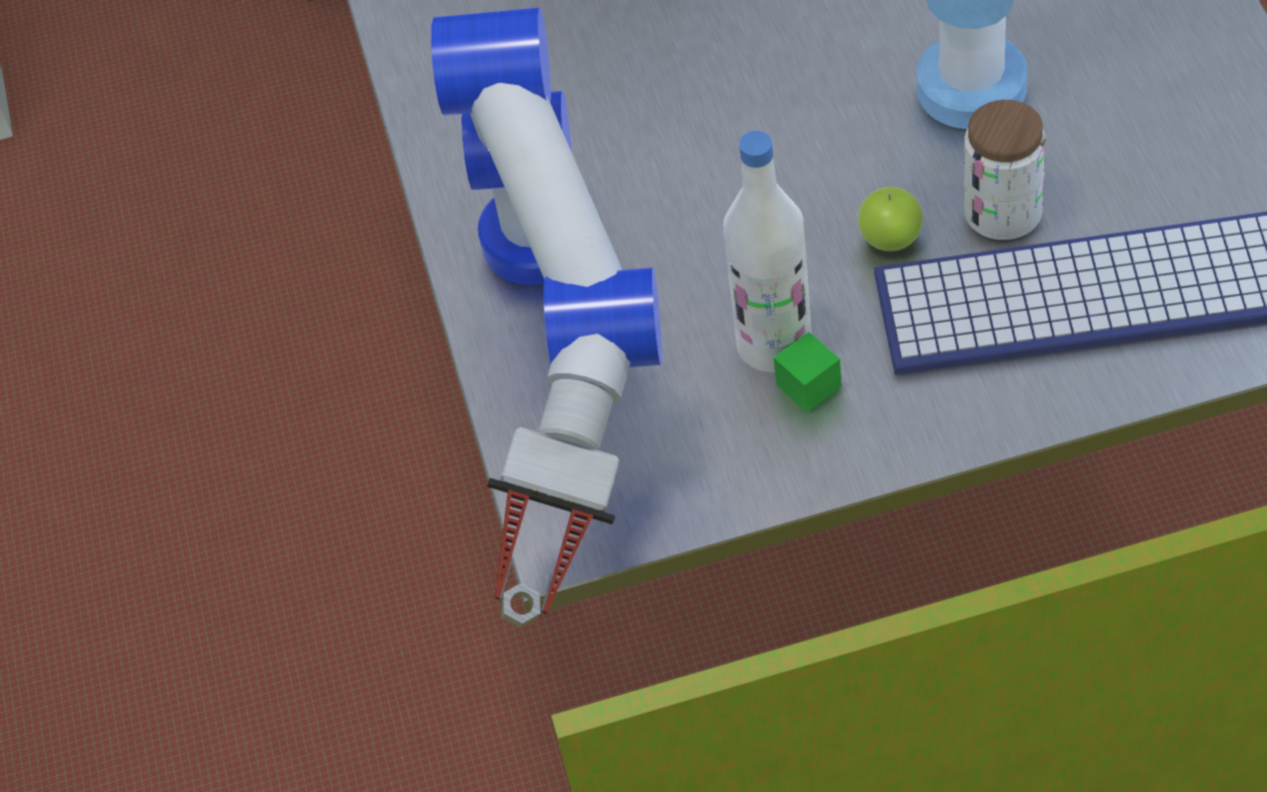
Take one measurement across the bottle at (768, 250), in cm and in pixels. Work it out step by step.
True size ≈ 7.5 cm
Edge pixels: (726, 254), (805, 248)
Size in the image = √((805 − 726)² + (254 − 248)²) = 79 px
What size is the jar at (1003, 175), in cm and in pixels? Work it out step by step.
True size ≈ 14.7 cm
Edge pixels: (1002, 239), (1006, 99)
Size in the image = √((1006 − 1002)² + (239 − 99)²) = 140 px
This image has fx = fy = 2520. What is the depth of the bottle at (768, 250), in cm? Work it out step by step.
Depth = focal length × true size / size in the image = 2520 × 7.5 / 79 = 239.2 cm
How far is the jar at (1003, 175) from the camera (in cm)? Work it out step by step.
Depth = focal length × true size / size in the image = 2520 × 14.7 / 140 = 264.6 cm
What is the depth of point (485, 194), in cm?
268.7
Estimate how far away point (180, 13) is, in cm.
392.8
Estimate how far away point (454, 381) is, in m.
3.453
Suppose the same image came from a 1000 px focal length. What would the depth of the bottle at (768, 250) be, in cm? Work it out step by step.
Depth = focal length × true size / size in the image = 1000 × 7.5 / 79 = 94.9 cm
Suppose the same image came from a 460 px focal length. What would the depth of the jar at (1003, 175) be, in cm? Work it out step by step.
Depth = focal length × true size / size in the image = 460 × 14.7 / 140 = 48.3 cm
